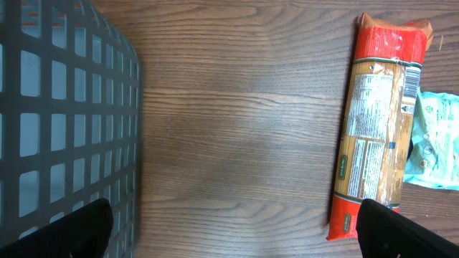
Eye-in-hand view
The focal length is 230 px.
Input: Which way and how far, horizontally and vertically, to line the fingers up with the grey basket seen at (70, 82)? Reply in plain English.
Output: You'd go 13.2 centimeters left and 2.4 centimeters up.
Input: How much farther forward along the approach axis is the grey basket than the fingertips? Reply in plain English.
Output: About 11.7 centimeters.
